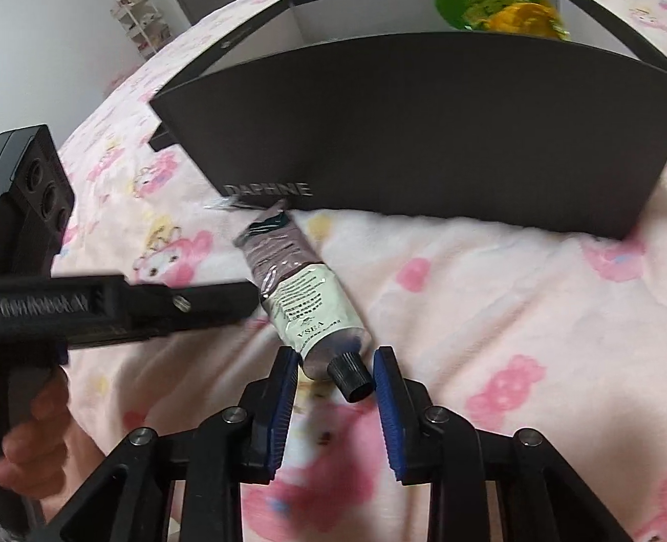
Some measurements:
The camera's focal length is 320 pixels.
how far apart the point at (342, 273) and the point at (582, 372)
In cm, please. A rough figure will do. Format: JSON
Answer: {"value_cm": 12}
From the camera's point of view, is the point at (386, 93) or the point at (342, 273) farther away? Format: JSON
Answer: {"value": "point at (342, 273)"}
Looking at this photo, what's the depth of the point at (480, 340)? In cm, please. A rough figure will do. Format: JSON
Answer: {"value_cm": 12}
Tell me how far it is between the point at (140, 438) and the point at (480, 340). In cm, please. A rough figure will do. Format: JSON
Answer: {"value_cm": 12}
how far away is the point at (582, 372) from the camera in this shot
In cm, please. A rough figure will do. Format: JSON
Answer: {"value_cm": 9}
How far off is the point at (140, 438) from whoever took this picture? In cm, please. A rough figure will do. Format: JSON
Answer: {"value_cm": 6}
What's the distance to the point at (180, 170) from the camera position? In cm, please. A rough figure will do. Format: JSON
Answer: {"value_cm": 28}
